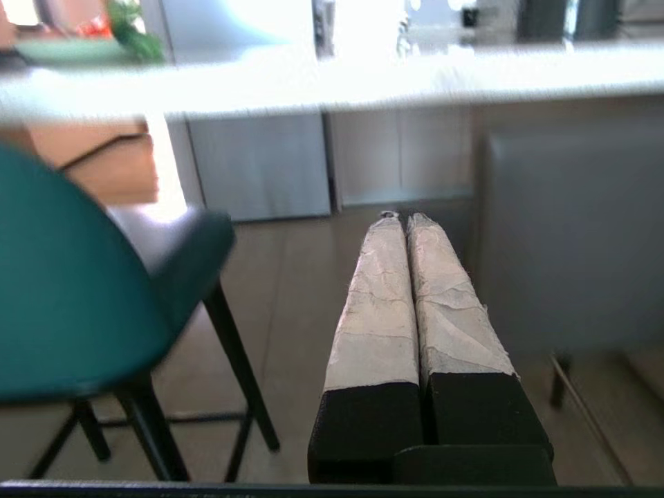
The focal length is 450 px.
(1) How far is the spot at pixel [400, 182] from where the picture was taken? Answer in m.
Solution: 2.351
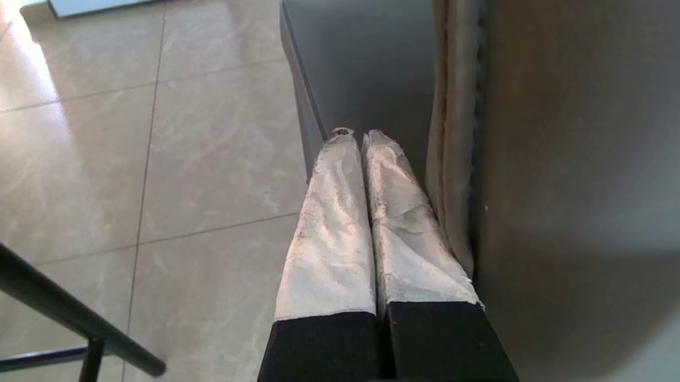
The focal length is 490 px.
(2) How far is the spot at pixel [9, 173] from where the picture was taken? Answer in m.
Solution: 1.185
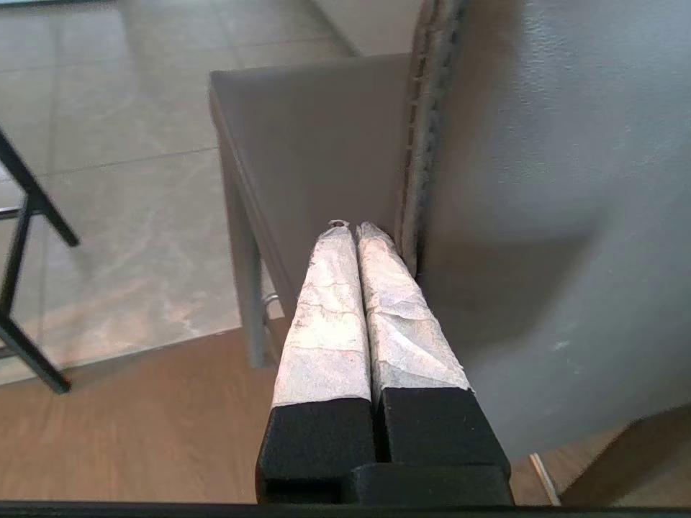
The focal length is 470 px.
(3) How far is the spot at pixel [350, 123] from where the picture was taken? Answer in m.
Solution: 0.425
